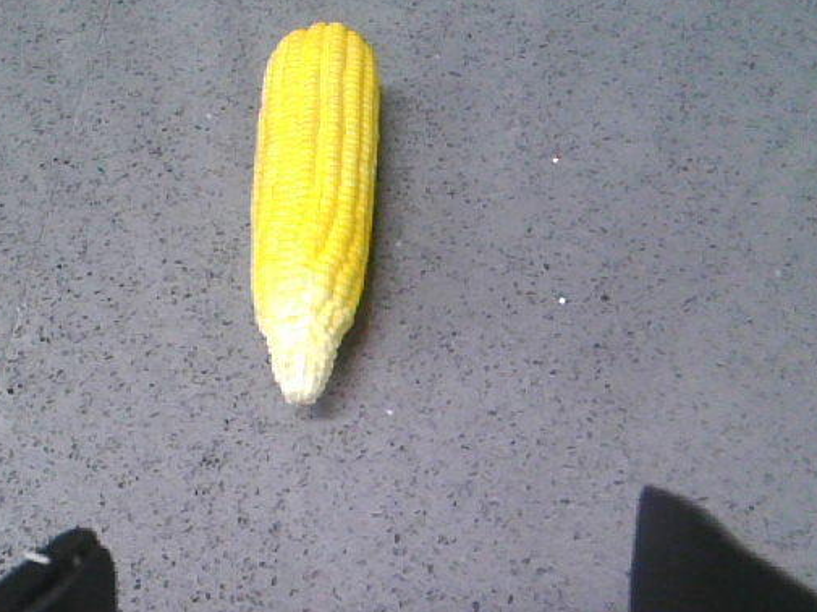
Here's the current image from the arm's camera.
The corn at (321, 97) sits 252 millimetres from the gripper's fingertips.
